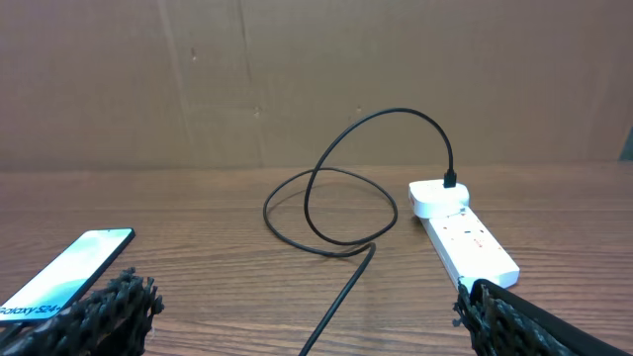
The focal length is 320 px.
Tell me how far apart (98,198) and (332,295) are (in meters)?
0.481

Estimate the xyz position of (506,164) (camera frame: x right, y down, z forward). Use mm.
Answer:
(359, -22, 591)

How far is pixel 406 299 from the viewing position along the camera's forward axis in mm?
323

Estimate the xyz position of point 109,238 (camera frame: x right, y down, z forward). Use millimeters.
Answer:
(-282, 86, 439)

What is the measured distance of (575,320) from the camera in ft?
0.939

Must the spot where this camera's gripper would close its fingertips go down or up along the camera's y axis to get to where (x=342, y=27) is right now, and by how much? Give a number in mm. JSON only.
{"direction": "up", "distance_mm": 283}

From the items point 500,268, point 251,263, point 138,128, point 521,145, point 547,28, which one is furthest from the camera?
point 138,128

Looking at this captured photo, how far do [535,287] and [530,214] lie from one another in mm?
151

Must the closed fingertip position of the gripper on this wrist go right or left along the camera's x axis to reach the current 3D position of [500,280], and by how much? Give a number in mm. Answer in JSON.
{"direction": "right", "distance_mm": 186}

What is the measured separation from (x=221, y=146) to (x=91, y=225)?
26.1cm

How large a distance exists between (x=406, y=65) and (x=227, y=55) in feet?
1.031

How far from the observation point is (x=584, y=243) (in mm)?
379

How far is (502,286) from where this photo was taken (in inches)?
12.61

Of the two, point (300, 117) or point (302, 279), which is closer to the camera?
point (302, 279)

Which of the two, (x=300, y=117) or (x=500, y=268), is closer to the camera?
(x=500, y=268)

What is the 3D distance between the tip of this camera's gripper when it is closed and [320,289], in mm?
262

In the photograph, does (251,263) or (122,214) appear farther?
(122,214)

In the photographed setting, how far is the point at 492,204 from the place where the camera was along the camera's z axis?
471 millimetres

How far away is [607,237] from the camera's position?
0.385m

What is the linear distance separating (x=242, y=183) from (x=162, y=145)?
21.2 centimetres

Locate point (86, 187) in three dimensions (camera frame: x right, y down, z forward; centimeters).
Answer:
(-44.5, 2.1, 62.3)

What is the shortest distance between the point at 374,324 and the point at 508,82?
1.544ft

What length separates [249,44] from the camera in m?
0.559

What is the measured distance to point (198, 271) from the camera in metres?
0.380

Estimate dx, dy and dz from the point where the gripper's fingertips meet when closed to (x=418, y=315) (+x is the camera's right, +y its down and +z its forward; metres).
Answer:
(0.100, 0.098, 0.208)

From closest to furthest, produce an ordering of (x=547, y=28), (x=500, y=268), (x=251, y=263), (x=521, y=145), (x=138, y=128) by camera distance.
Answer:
(x=500, y=268) → (x=251, y=263) → (x=547, y=28) → (x=521, y=145) → (x=138, y=128)

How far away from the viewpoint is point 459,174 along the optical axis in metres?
0.566
